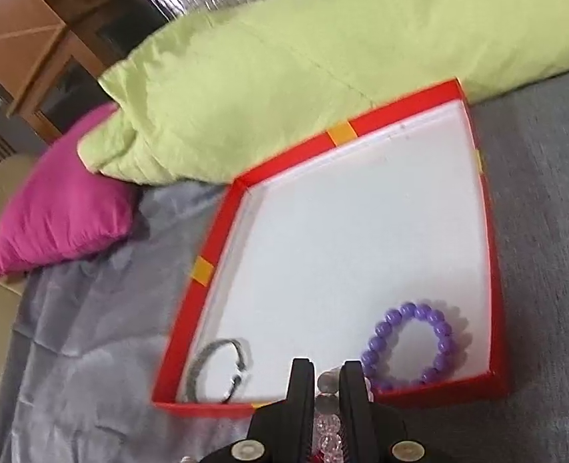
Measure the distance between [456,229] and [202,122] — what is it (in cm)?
32.7

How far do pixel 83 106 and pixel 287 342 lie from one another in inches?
41.30

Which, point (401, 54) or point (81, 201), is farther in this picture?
point (81, 201)

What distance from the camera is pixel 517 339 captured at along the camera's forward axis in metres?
0.18

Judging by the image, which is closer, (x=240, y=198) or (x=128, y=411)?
(x=128, y=411)

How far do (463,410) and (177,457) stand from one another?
21.9 cm

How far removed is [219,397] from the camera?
0.949 ft

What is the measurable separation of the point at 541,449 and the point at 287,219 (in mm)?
293

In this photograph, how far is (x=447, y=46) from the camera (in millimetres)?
320

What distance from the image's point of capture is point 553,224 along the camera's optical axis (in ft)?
0.67

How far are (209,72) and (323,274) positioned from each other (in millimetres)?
288

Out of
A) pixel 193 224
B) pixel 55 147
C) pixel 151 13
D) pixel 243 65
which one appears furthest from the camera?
pixel 151 13

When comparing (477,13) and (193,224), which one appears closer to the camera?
(477,13)

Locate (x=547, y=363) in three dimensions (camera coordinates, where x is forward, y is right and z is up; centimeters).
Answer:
(15.7, 12.4, -6.0)

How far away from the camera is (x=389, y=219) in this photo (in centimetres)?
29.2

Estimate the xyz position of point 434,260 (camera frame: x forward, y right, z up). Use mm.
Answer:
(240, 92, -17)

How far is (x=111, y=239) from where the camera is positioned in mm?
655

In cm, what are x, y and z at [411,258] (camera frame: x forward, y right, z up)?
(25.3, 8.1, -1.7)

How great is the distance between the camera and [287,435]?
8.5cm

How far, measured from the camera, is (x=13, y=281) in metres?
0.76

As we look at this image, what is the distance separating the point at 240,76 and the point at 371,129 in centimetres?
15.9

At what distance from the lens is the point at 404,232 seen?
272 millimetres

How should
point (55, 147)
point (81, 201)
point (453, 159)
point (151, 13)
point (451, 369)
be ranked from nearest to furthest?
point (451, 369) → point (453, 159) → point (81, 201) → point (55, 147) → point (151, 13)
